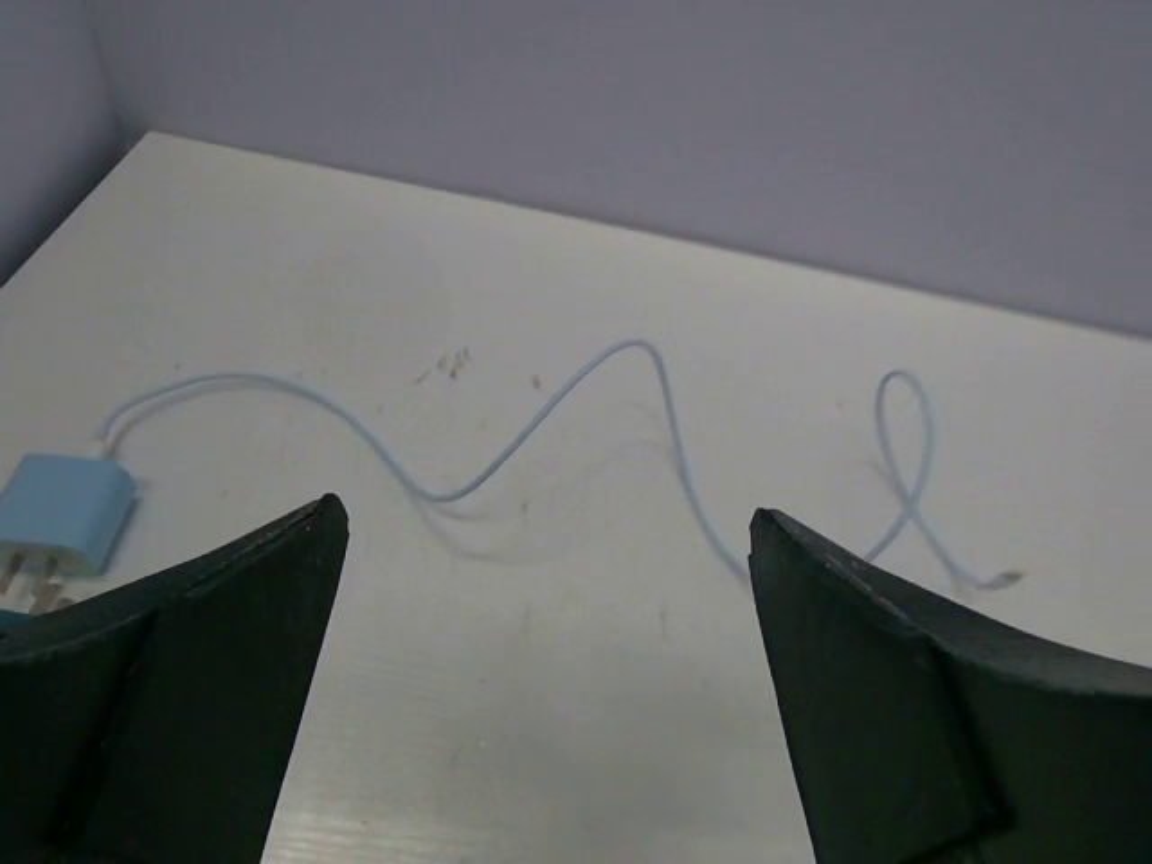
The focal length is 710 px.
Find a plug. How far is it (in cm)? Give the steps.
Location: (65, 504)
Endpoints: (61, 572), (71, 456)
Apparent span = sqrt((71 - 61)**2 + (572 - 456)**2) = 116 px
Physical span ~ 4.8 cm
Distance from the camera = focal length * physical span / apparent span = 710 * 4.8 / 116 = 29.4 cm
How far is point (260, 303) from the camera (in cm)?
41.0
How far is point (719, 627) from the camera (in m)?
0.335
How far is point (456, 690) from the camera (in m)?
0.293
